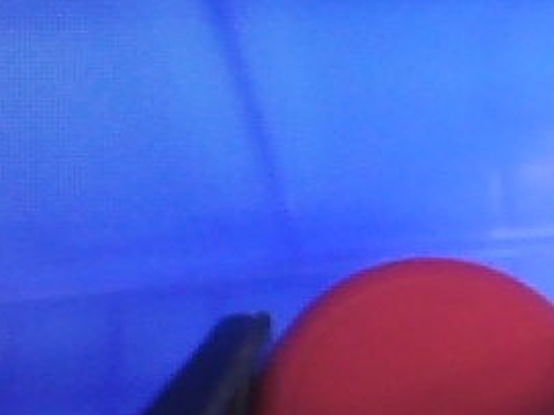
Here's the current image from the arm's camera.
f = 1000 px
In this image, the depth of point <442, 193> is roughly 0.176 m.
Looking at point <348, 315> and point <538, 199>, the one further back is point <538, 199>.
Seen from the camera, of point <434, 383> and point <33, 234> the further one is point <33, 234>.
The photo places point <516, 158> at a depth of 0.166 m.
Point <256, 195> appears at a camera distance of 0.177 m.
